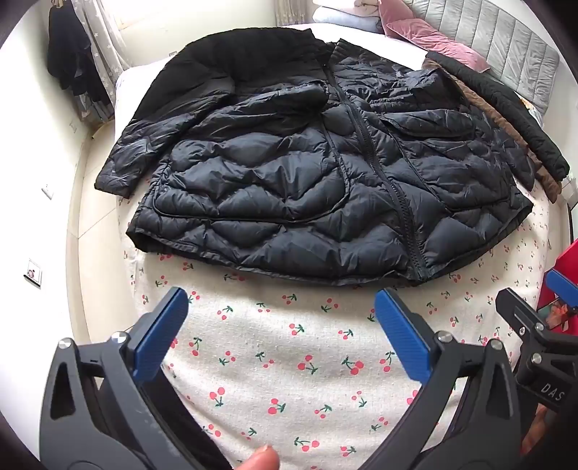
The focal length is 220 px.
Looking at this photo, what's the depth of the spot at pixel column 180, row 255 (cm)?

About 19.0 cm from the camera.

Let me know how far beyond the spot at pixel column 390, row 313 the large black quilted puffer jacket at column 307, row 174 sits along the viewing direction. Report lengths in cm.

About 10.4 cm.

What's the camera depth reading for the cherry-print sheet at column 289, row 362 (cm)?

Around 15.5 cm.

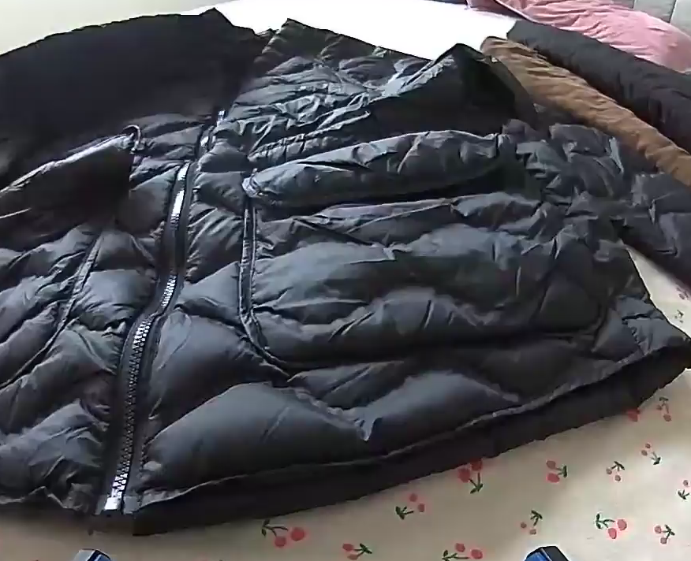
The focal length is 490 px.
Looking at this photo, what's the depth of the spot at pixel column 532, row 414 (cm)?

About 21.8 cm from the camera.

Let me know how far beyond the spot at pixel column 352, row 174 the spot at pixel column 600, row 78 sits along the viewing direction. Report lengths in cm.

About 20.8 cm.

What's the camera depth reading for the spot at pixel column 556, row 436 (cm)?

Around 22.2 cm.

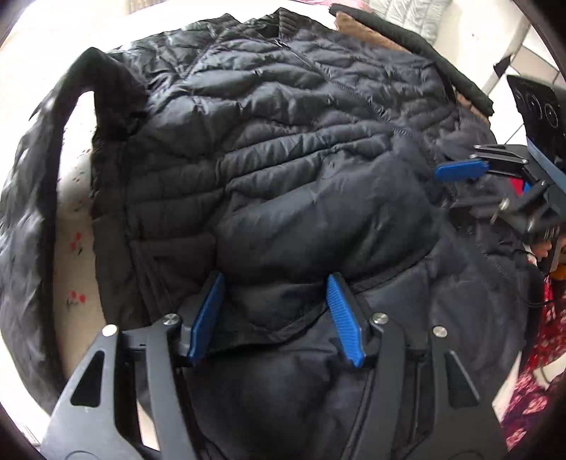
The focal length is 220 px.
Looking at this photo, what's the depth of the spot at pixel column 170, row 53 (cm)?

About 18.0 cm from the camera.

Let me know how far beyond the spot at pixel column 273, row 290 the spot at pixel column 388, row 72 sits along the viewing direction. Report lengths in cm.

About 13.3 cm.

What's the camera depth reading for the spot at pixel column 167, row 323 (cm)?

Around 7.3 cm.

